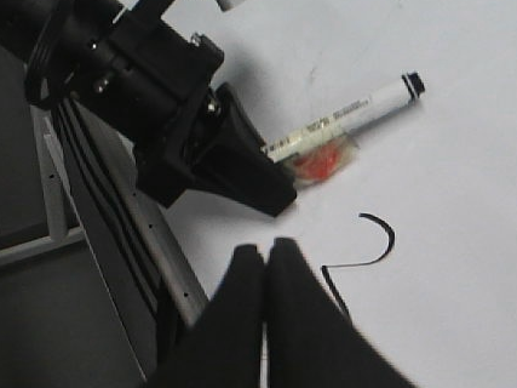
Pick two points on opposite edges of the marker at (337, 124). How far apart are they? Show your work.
Physical size ~ 9.7 cm
Edge pixels: (271, 159), (421, 82)
Apparent size = sqrt((421 - 271)**2 + (159 - 82)**2) = 169 px
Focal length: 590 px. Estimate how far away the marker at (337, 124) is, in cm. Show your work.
Depth = focal length * physical size / apparent size = 590 * 9.7 / 169 = 33.9 cm
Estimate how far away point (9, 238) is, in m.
1.304
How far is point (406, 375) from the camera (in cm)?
29.3
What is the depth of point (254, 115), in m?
0.413
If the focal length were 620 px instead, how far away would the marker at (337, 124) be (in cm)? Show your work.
Depth = focal length * physical size / apparent size = 620 * 9.7 / 169 = 35.6 cm
